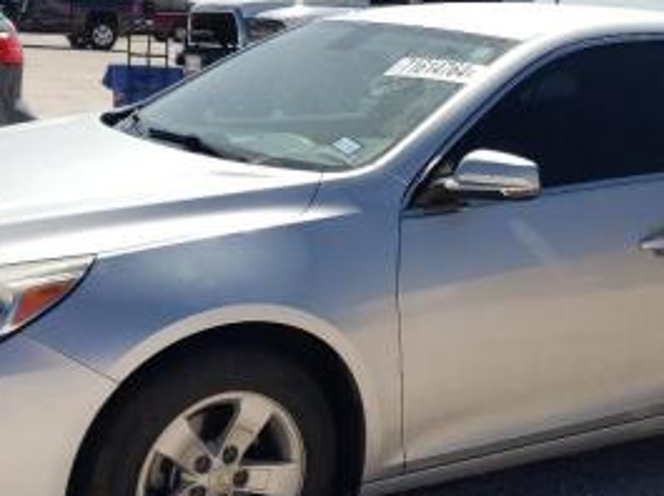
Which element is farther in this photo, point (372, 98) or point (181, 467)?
point (372, 98)

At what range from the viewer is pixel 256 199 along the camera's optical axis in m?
3.23

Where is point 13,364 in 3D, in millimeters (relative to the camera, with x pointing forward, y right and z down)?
(2820, -713, 261)

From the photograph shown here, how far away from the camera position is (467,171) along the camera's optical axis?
10.7ft

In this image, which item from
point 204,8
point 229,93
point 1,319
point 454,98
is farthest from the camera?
point 204,8

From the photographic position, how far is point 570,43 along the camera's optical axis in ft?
12.5

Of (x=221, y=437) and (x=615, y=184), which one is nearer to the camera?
(x=221, y=437)

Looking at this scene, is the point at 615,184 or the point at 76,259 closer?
the point at 76,259

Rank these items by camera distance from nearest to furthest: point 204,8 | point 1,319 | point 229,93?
point 1,319 < point 229,93 < point 204,8

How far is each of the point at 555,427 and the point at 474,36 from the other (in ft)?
4.02

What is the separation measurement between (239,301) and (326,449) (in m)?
0.51

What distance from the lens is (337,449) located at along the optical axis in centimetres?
337

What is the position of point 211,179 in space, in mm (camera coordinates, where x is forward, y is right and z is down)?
(3353, -320, -184)

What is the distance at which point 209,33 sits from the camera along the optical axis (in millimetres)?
14430

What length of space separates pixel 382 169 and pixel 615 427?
1156 mm

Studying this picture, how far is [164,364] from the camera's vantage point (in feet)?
9.81

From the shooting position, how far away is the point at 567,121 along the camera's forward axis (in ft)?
12.3

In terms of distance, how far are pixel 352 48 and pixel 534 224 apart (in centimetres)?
100

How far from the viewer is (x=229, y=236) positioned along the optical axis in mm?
3090

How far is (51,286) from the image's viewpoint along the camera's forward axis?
2887 mm

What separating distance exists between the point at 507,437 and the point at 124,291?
50.1 inches

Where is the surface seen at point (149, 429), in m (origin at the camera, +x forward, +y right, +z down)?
(2.97, -0.43, 0.43)

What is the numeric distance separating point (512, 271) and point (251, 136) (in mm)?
904
